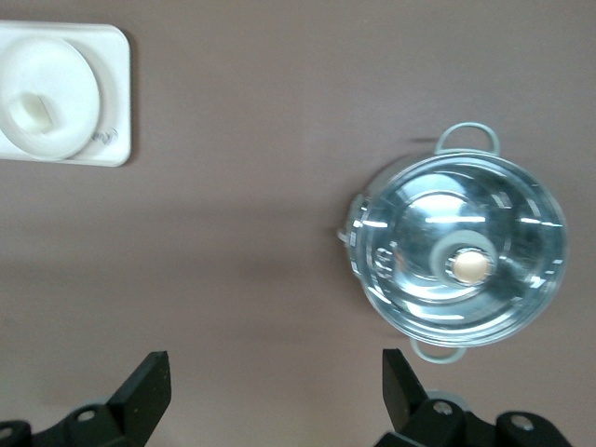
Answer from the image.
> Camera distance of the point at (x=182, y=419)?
It's about 68.6 cm away.
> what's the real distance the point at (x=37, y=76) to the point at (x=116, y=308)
Close to 42.2 cm.
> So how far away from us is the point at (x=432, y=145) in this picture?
54.3 cm or so.
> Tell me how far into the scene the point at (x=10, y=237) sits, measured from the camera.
Depth: 66.4 cm.
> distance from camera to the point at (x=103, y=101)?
59.5 cm, roughly.
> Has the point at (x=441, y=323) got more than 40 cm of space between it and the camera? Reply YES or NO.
YES
